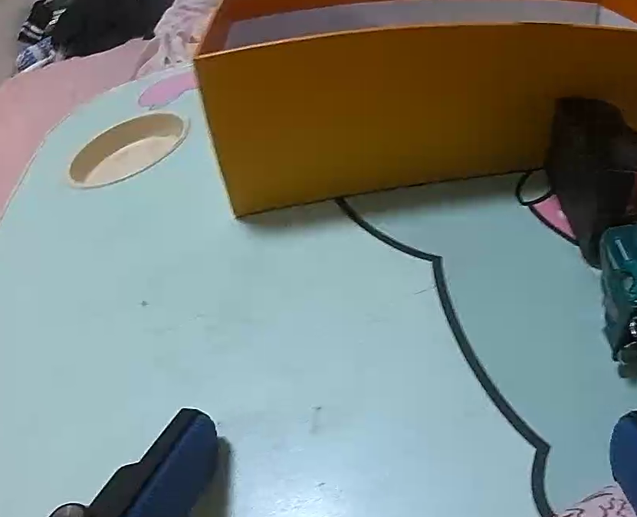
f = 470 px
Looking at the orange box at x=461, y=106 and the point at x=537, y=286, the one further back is the orange box at x=461, y=106.
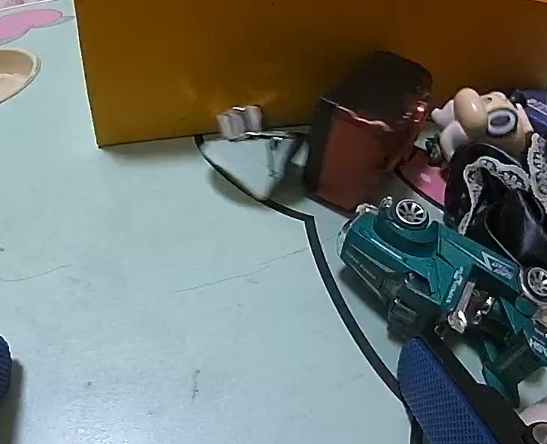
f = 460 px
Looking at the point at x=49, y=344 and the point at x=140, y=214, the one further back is the point at x=140, y=214.
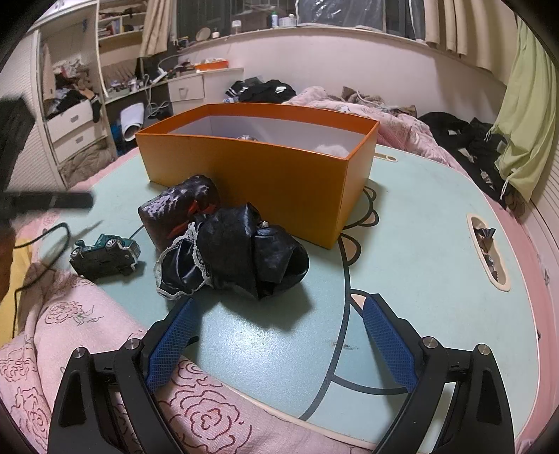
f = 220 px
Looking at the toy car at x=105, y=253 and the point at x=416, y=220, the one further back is the point at x=416, y=220.
